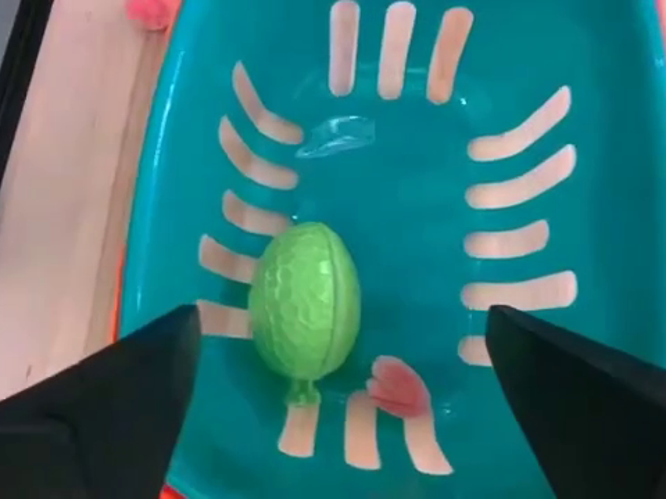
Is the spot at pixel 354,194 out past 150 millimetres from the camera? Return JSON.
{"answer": true}
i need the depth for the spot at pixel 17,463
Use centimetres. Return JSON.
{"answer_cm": 4.5}
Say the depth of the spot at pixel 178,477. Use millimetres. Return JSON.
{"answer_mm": 125}
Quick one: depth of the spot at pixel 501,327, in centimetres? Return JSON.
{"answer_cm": 10.4}
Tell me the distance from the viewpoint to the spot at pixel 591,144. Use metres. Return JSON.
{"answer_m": 0.168}
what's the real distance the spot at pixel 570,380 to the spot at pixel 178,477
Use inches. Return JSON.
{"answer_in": 4.1}
